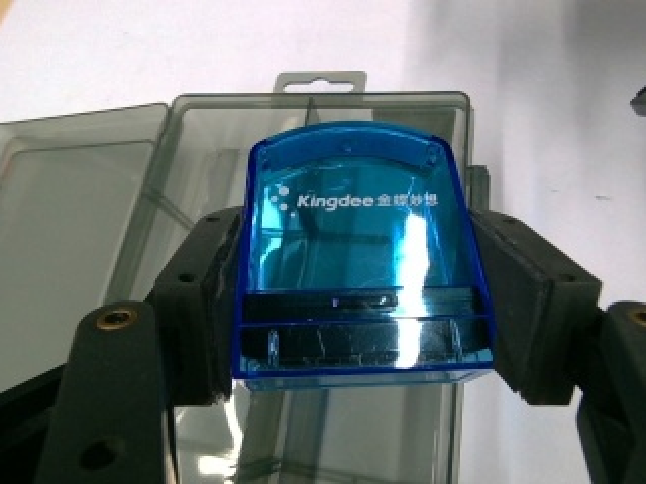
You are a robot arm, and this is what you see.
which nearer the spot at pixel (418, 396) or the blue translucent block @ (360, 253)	the blue translucent block @ (360, 253)
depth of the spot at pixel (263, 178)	10.0 cm
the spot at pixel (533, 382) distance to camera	7.9 cm
